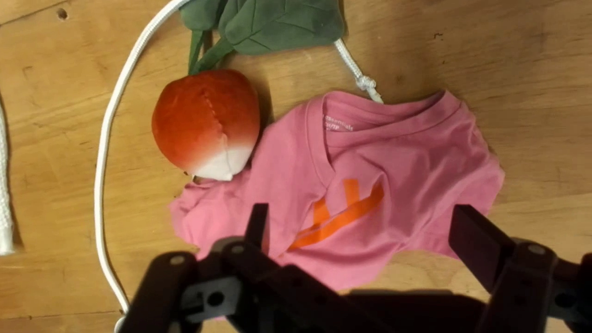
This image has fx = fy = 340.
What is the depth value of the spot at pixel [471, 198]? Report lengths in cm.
25.4cm
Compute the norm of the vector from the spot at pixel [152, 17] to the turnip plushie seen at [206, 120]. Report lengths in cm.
12.3cm
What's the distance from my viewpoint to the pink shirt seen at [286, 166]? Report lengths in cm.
25.5cm
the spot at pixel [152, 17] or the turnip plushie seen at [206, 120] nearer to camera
the turnip plushie seen at [206, 120]
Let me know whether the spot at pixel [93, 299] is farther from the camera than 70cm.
nope
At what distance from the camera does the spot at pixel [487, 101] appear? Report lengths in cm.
24.1cm
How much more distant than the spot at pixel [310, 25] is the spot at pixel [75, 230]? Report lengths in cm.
13.5cm
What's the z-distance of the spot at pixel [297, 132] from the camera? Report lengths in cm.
25.3cm
